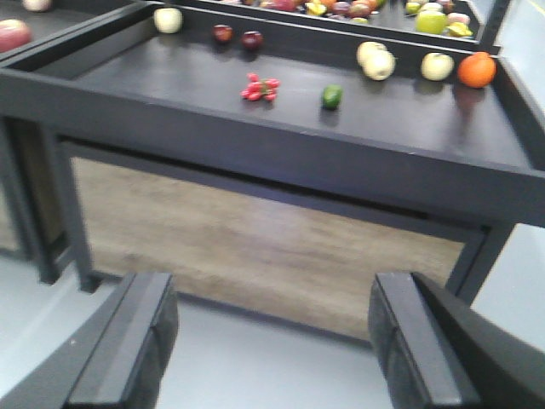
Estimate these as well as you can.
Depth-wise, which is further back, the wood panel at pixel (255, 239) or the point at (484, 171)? As for the wood panel at pixel (255, 239) and the point at (484, 171), the farther away is the wood panel at pixel (255, 239).
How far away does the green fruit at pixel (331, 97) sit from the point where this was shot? From the lens, the green fruit at pixel (331, 97) is about 39.4 inches away.
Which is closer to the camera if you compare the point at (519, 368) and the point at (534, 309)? When the point at (519, 368) and the point at (534, 309) are compared by distance to the camera, the closer is the point at (519, 368).
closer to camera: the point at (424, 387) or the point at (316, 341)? Comparing the point at (424, 387) and the point at (316, 341), the smaller distance from the camera belongs to the point at (424, 387).
